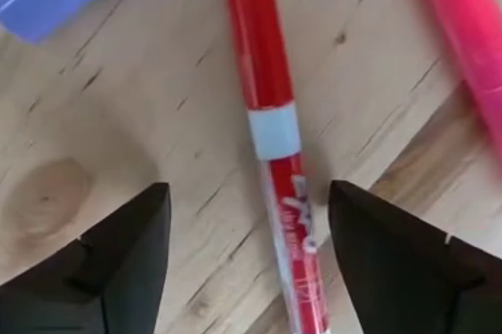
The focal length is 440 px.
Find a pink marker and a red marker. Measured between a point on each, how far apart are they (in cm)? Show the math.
Pink marker: pixel (485, 58), depth: about 9.1 cm
Red marker: pixel (266, 112), depth: about 9.3 cm
Offset across the image: about 4.8 cm
Depth offset = 9.3 - 9.1 = 0.2 cm
Straight-line distance = sqrt(offset across the image^2 + depth offset^2) = sqrt(4.8^2 + 0.2^2) = 4.8 cm
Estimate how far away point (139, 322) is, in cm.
7.8
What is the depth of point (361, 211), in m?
0.087
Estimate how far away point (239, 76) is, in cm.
9.6
